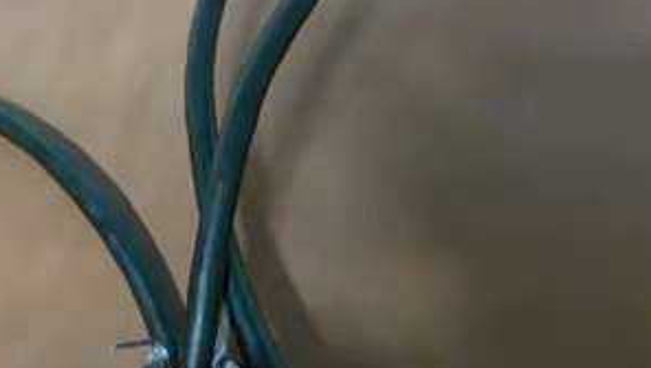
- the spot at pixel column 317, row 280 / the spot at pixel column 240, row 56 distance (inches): 1.7
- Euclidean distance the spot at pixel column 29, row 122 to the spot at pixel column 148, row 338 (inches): 1.7
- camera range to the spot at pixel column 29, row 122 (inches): 4.6
